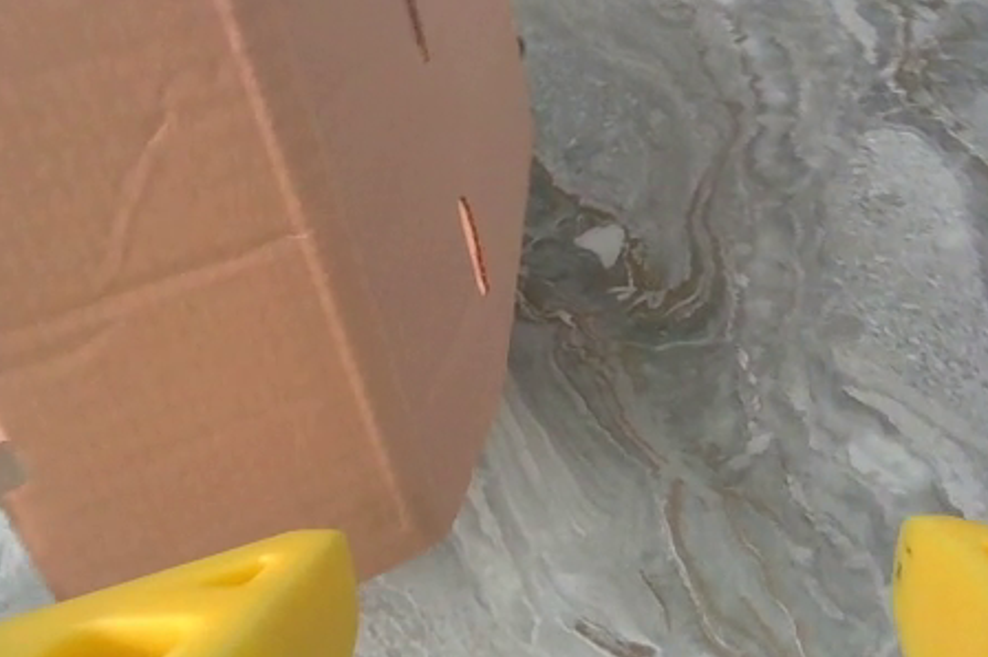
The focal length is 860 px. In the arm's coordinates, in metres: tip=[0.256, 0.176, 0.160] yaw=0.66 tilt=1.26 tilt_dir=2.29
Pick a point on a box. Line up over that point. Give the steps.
Box: pixel (212, 173)
Spot straight below the gripper: below the image
Error right in the image ≈ -0.044 m
Error up in the image ≈ 0.038 m
Image right, in the arm's axes = (cos(yaw), sin(yaw)) = (cos(0.66), sin(0.66)) = (0.790, 0.613)
Image up, in the arm's axes = (-sin(yaw), cos(yaw)) = (-0.613, 0.790)
Move = error right × image right + error up × image up = -0.044 × (0.790, 0.613) + 0.038 × (-0.613, 0.790) = (-0.058, 0.003) m
Goal = tip + move = (0.256, 0.176) + (-0.058, 0.003) = (0.198, 0.179) m
Distance to move = √((-0.058)² + 0.003²) = 0.058 m
Lined up already (within 0.02 m)? 0.058 ≥ 0.02, so no
